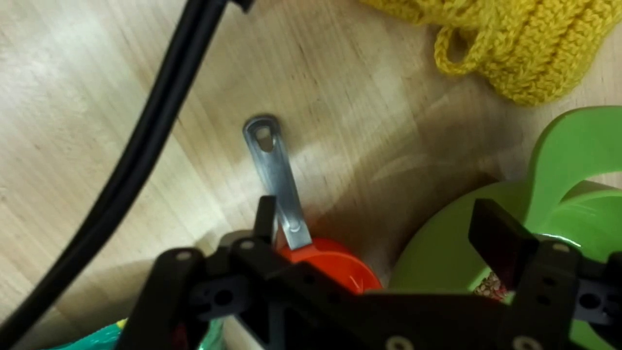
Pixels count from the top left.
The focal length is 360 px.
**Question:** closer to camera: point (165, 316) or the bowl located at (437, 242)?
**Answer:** point (165, 316)

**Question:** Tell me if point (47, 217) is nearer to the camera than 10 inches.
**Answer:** yes

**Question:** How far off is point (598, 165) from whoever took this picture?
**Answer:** 6.4 inches

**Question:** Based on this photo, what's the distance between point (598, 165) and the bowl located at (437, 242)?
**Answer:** 3.2 inches

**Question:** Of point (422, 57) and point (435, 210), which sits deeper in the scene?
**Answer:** point (435, 210)

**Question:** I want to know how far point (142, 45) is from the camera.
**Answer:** 6.7 inches

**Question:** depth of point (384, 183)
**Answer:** 9.2 inches

